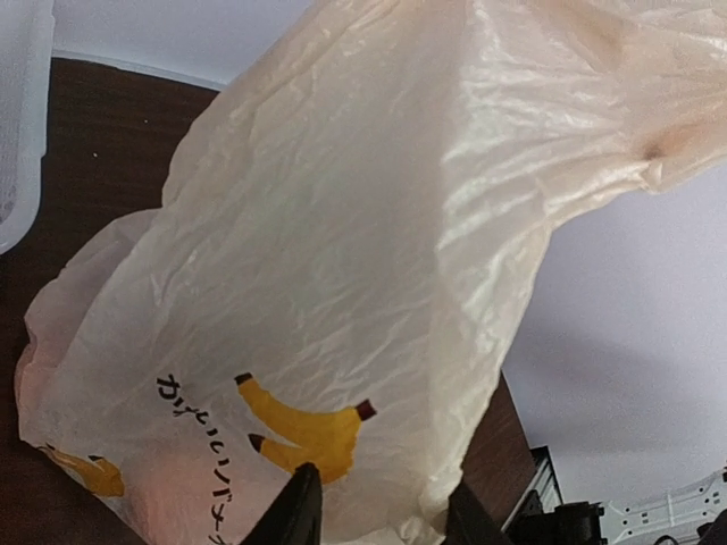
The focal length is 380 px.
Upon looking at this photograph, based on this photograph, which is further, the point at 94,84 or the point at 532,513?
the point at 532,513

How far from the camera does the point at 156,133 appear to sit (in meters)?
0.33

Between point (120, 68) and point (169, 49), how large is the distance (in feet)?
0.22

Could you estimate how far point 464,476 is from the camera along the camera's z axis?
1.547ft

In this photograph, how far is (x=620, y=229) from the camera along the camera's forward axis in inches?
22.68

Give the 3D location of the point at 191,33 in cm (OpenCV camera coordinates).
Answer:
(-21.6, -29.8, 35.2)

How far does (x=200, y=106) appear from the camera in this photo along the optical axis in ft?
1.30

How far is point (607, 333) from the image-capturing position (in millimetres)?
596

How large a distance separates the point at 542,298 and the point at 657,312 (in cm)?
22.1

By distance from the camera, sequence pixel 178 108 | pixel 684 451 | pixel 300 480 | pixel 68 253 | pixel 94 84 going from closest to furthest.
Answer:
pixel 300 480, pixel 68 253, pixel 94 84, pixel 178 108, pixel 684 451

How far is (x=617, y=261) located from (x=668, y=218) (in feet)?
0.41

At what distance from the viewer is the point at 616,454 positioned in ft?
1.91

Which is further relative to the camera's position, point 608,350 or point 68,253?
point 608,350

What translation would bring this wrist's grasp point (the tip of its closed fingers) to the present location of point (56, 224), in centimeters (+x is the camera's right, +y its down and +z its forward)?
(-25.3, -10.0, 13.7)

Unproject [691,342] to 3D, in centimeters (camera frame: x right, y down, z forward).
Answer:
(55.2, 10.1, 50.1)

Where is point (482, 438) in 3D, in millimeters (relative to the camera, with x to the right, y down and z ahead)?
(167, 237, 538)

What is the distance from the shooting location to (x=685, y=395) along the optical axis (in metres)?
0.51

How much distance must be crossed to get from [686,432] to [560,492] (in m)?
0.29

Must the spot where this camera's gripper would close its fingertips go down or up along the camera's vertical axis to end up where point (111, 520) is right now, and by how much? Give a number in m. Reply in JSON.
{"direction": "down", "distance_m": 0.106}

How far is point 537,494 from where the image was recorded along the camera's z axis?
585mm

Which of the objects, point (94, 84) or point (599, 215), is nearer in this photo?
point (94, 84)

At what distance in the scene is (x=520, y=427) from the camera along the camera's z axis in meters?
0.65

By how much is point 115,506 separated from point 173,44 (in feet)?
1.53

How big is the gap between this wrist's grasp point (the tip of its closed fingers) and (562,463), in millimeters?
748

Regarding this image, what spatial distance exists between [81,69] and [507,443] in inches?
31.51

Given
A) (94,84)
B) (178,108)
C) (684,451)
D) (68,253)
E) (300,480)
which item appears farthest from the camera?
(684,451)

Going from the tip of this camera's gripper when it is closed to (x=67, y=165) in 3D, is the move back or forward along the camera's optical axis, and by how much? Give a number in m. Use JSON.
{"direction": "forward", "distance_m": 0.156}
